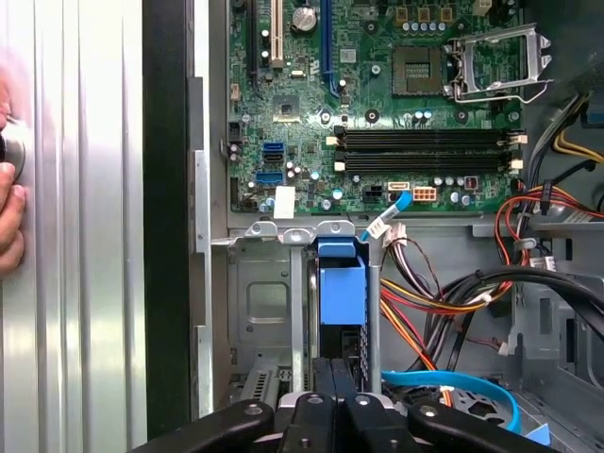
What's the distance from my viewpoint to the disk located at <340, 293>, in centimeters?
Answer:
Its depth is about 17.4 cm.
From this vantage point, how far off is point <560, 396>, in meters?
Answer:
I'd estimate 0.271 m.
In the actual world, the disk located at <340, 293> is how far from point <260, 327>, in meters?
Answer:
Somewhere around 0.174 m.
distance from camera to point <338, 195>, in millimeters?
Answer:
Approximately 308 mm.
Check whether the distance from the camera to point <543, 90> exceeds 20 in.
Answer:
no
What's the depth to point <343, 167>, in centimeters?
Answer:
Maybe 29.5 cm.
